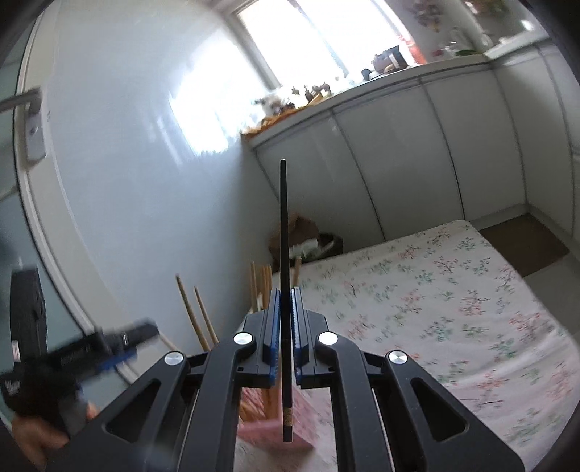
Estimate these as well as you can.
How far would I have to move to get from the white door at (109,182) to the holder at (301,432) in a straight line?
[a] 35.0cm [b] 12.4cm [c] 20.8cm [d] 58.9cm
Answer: d
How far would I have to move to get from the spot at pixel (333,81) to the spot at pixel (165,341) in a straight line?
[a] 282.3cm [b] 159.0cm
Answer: b
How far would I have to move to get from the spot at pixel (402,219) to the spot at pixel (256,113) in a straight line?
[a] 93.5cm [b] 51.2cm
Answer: a
